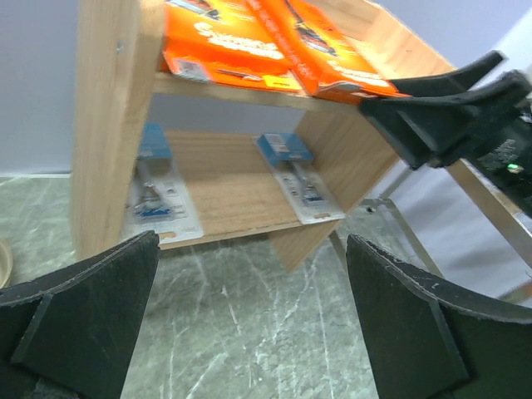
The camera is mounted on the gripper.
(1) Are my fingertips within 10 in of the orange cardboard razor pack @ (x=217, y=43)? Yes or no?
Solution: yes
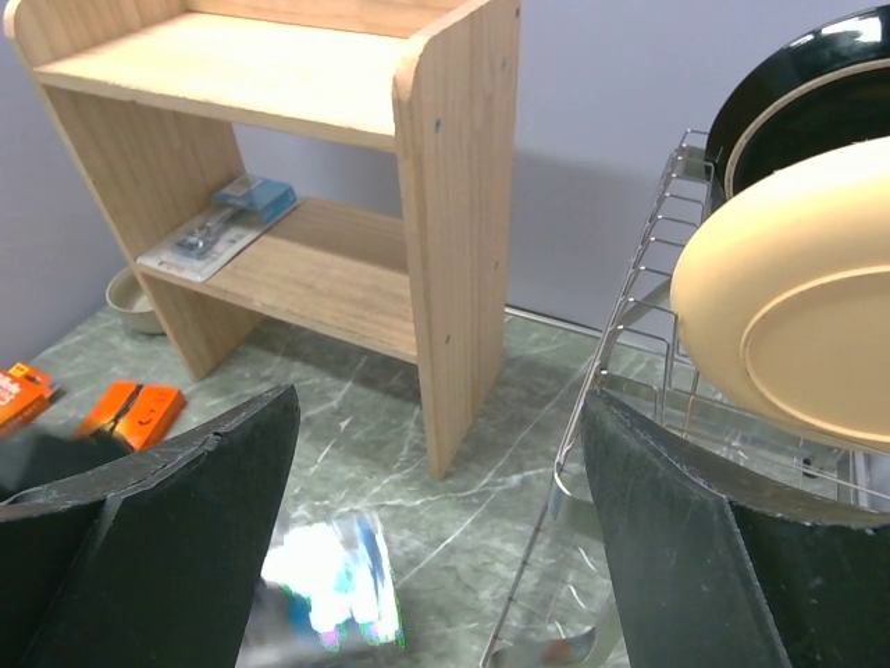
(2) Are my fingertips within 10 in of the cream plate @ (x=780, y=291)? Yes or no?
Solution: yes
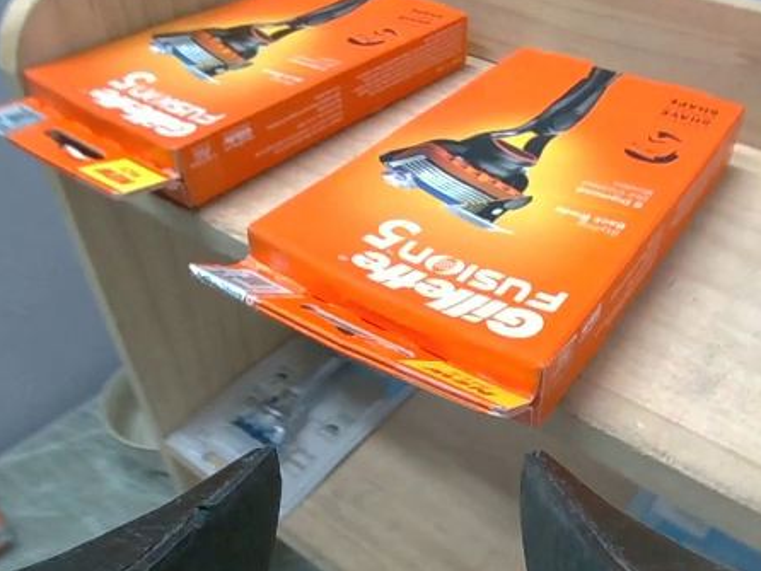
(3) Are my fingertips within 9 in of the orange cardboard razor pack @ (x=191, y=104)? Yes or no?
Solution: yes
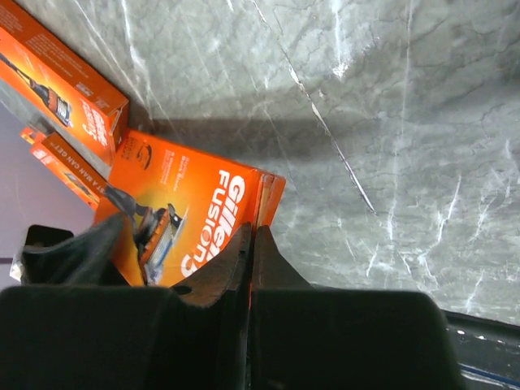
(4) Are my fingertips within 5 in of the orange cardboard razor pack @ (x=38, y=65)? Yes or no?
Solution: no
